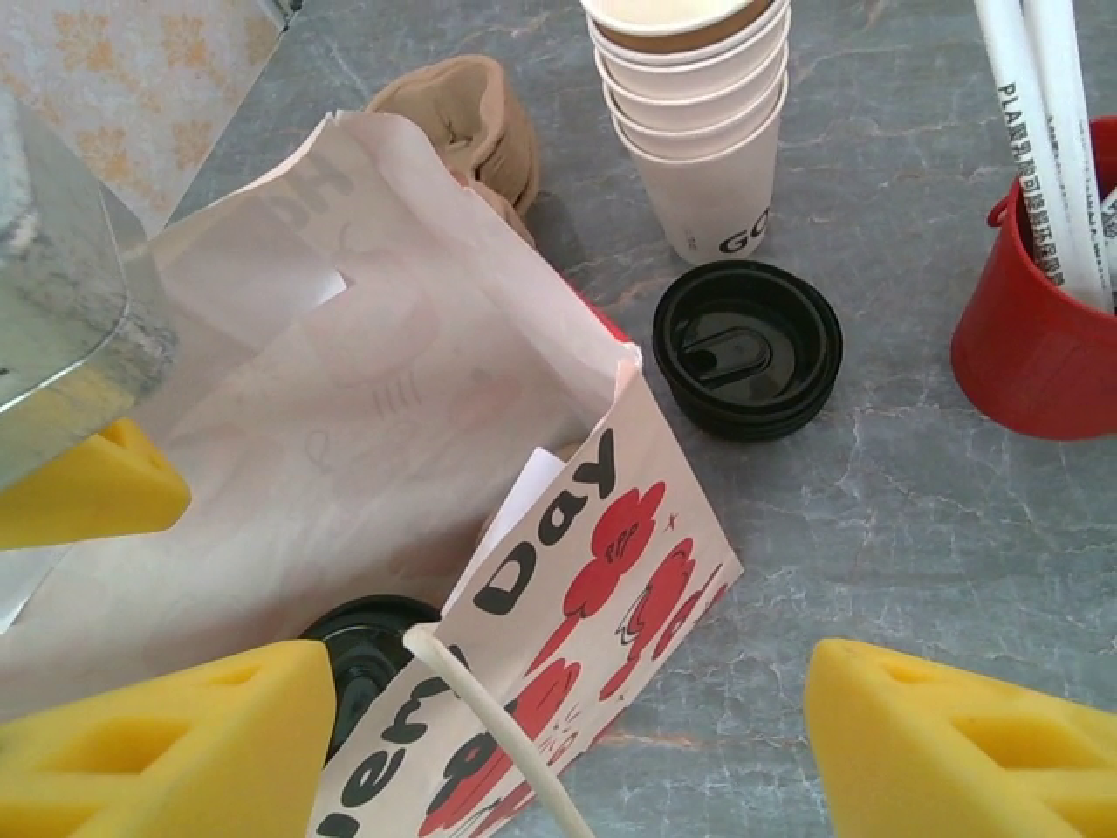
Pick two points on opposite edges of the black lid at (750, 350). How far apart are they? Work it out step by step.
True size ≈ 9.2 cm
Opposite edges: (653, 350), (842, 350)
Size in the image = 842 − 653 = 189 px
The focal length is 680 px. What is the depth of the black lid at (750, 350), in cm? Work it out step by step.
Distance = focal length × true size ÷ size in the image = 680 × 9.2 ÷ 189 = 33.1 cm
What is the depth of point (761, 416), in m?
0.320
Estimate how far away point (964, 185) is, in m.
0.398
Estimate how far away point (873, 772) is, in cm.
7.5
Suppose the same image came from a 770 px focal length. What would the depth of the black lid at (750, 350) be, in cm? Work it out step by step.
Distance = focal length × true size ÷ size in the image = 770 × 9.2 ÷ 189 = 37.5 cm
